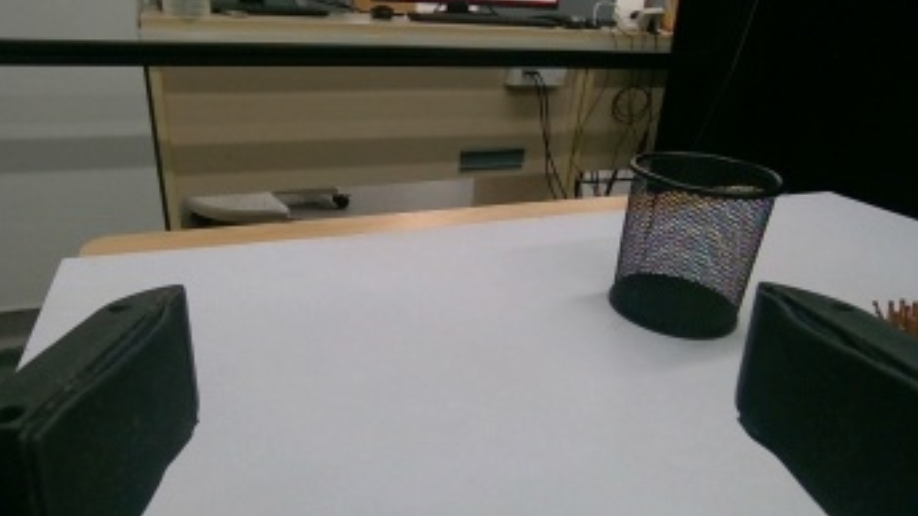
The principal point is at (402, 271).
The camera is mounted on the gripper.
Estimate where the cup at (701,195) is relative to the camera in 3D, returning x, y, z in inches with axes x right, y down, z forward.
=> (6.6, -1.7, 12.8)
